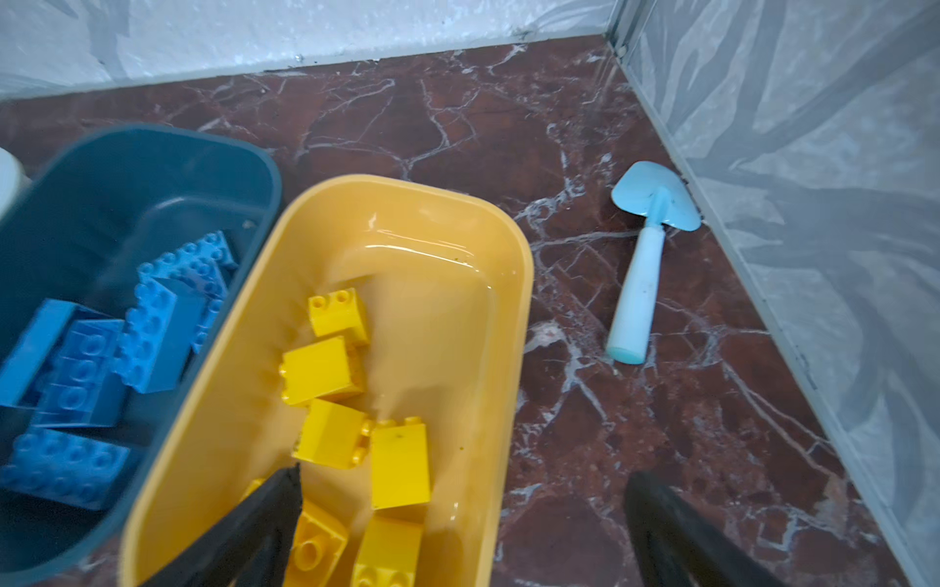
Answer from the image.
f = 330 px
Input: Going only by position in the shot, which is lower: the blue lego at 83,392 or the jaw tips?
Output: The jaw tips are lower in the shot.
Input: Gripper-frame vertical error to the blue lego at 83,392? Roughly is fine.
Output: The TCP, moving up or down in the gripper frame to center on the blue lego at 83,392, needs to go 6 cm down.
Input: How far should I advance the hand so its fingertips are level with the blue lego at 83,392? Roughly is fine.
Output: Roughly 10 cm ahead of the tips.
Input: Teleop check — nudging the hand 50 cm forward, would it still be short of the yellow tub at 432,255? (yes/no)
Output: No.
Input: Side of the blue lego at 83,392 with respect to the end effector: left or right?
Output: Should be left.
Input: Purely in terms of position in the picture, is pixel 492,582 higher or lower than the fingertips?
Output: In the picture, pixel 492,582 appears lower than the fingertips.
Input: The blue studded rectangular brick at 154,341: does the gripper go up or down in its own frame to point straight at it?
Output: In the gripper frame, pointing straight at the blue studded rectangular brick at 154,341 requires the gripper to move down.
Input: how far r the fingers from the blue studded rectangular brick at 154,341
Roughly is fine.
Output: About 22 cm from the blue studded rectangular brick at 154,341.
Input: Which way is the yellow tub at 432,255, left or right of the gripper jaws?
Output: Left, I think.
